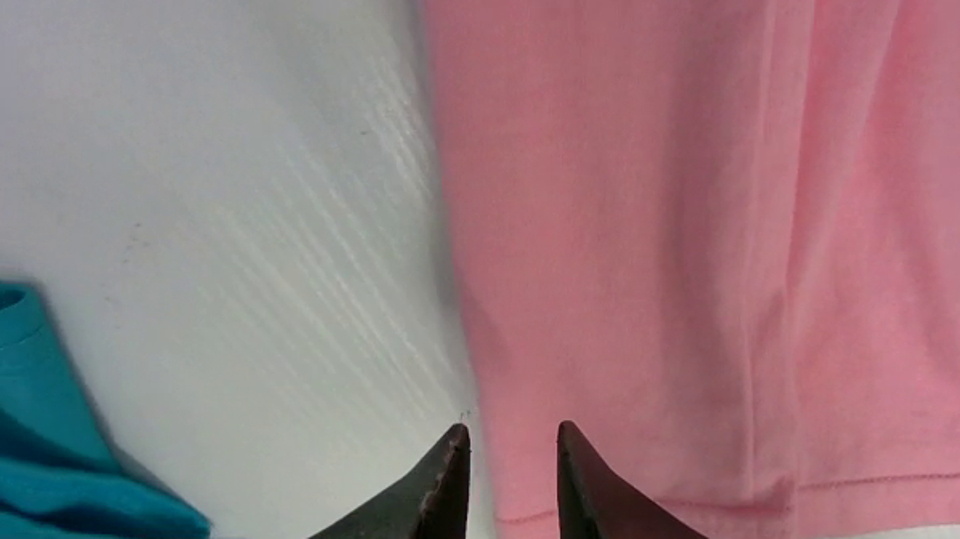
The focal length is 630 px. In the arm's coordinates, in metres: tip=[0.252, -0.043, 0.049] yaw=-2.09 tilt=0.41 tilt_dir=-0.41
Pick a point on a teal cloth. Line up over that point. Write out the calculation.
Teal cloth: pixel (61, 490)
Going straight down, the gripper lands at: (516, 354)
Offset right in the image ≈ -0.146 m
Offset up in the image ≈ -0.043 m
Image right, in the arm's axes = (cos(yaw), sin(yaw)) = (cos(-2.09), sin(-2.09)) = (-0.496, -0.868)
Image up, in the arm's axes = (-sin(yaw), cos(yaw)) = (0.868, -0.496)
Move = offset right × image right + offset up × image up = -0.146 × (-0.496, -0.868) + (-0.043) × (0.868, -0.496) = (0.035, 0.148) m
Goal = tip + move = (0.252, -0.043) + (0.035, 0.148) = (0.287, 0.105) m
Distance to move = √(0.035² + 0.148²) = 0.152 m
Lined up before moving (within 0.02 m)? 0.152 ≥ 0.02, so no
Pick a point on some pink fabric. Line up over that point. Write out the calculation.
Pink fabric: pixel (732, 186)
Going straight down, the gripper lands at: (516, 354)
Offset right in the image ≈ 0.057 m
Offset up in the image ≈ 0.050 m
Image right, in the arm's axes = (cos(yaw), sin(yaw)) = (cos(-2.09), sin(-2.09)) = (-0.496, -0.868)
Image up, in the arm's axes = (-sin(yaw), cos(yaw)) = (0.868, -0.496)
Move = offset right × image right + offset up × image up = 0.057 × (-0.496, -0.868) + 0.050 × (0.868, -0.496) = (0.015, -0.074) m
Goal = tip + move = (0.252, -0.043) + (0.015, -0.074) = (0.267, -0.117) m
Distance to move = √(0.015² + (-0.074)²) = 0.076 m
Lined up before moving (within 0.02 m)? 0.076 ≥ 0.02, so no
